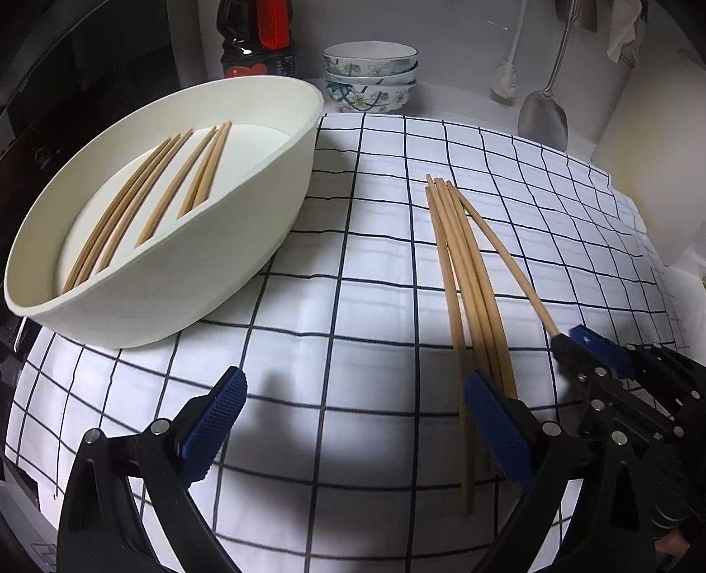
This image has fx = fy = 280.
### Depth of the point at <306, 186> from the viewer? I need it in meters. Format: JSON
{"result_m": 0.171}

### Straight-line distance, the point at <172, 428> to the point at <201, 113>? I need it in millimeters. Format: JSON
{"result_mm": 317}

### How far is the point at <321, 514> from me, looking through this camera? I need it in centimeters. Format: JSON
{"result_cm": 9.4}

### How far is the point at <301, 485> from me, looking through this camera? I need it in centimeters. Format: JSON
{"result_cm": 10.2}

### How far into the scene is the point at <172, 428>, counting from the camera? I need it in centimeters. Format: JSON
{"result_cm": 6.3}

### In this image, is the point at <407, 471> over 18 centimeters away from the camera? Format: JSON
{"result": false}

